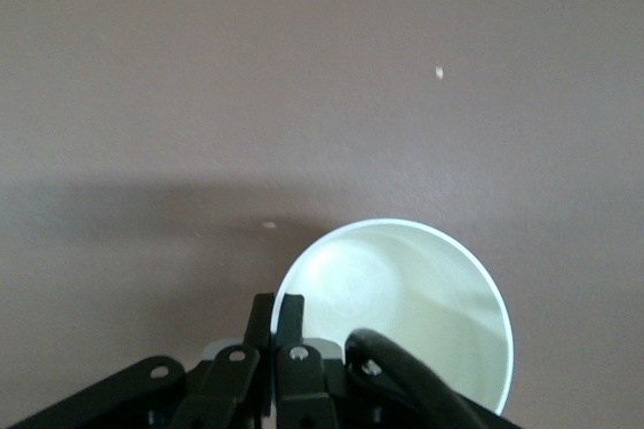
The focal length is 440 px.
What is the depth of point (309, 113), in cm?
24.6
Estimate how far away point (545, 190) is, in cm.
24.2
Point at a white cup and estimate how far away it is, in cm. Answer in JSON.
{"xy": [396, 277], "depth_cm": 19.6}
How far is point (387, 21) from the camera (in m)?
0.253
